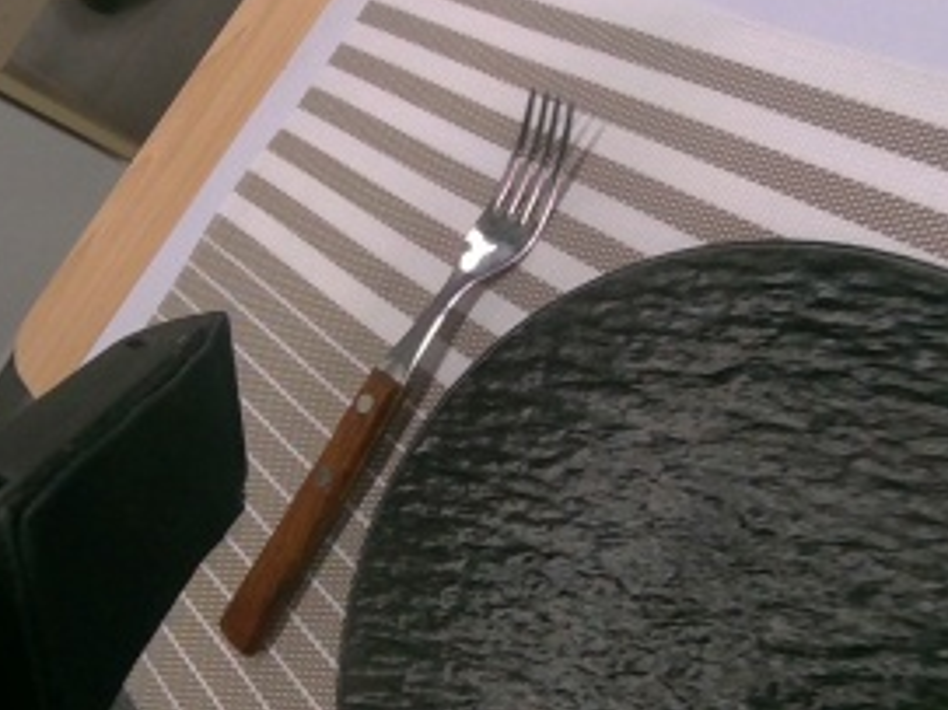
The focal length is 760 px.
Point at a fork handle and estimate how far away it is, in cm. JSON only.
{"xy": [278, 575], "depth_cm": 23.9}
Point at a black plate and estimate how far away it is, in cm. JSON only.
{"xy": [683, 533], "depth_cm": 18.9}
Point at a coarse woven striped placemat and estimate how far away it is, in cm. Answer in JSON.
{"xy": [771, 134], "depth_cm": 22.5}
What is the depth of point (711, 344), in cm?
19.5
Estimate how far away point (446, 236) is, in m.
0.27
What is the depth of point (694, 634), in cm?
18.1
